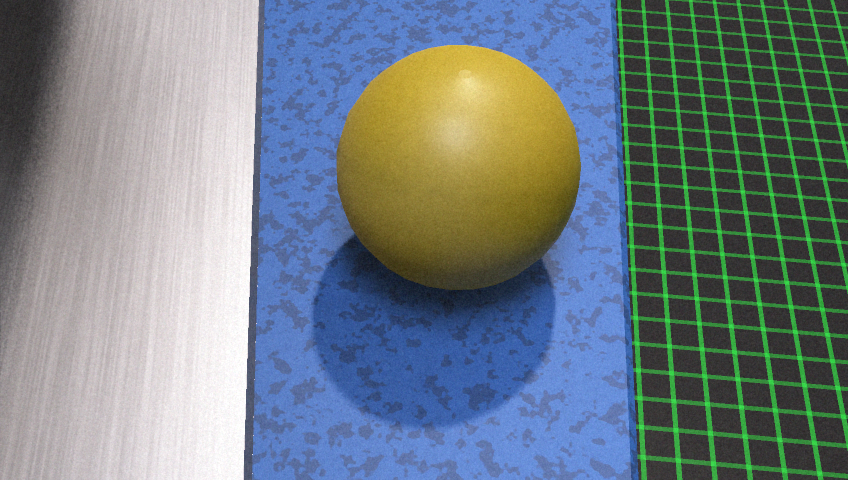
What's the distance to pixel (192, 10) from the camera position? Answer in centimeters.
~30.7 cm
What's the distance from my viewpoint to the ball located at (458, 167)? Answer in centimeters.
~22.4 cm
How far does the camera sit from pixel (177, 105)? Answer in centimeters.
~28.1 cm
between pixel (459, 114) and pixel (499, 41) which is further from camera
pixel (499, 41)
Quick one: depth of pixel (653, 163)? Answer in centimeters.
~147.3 cm
